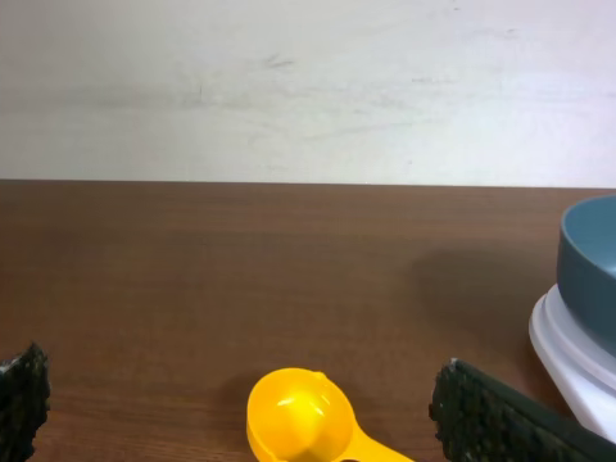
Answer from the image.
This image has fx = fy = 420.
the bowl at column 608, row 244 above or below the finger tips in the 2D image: above
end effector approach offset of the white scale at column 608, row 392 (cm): 11.8
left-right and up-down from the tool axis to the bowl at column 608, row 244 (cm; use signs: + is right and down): [27.7, 7.6]
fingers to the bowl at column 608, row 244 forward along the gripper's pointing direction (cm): 21.0
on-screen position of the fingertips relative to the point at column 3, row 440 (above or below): above
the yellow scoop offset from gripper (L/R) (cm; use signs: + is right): 3.6
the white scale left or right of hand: right
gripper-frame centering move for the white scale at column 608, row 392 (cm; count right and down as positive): [22.7, 13.3]
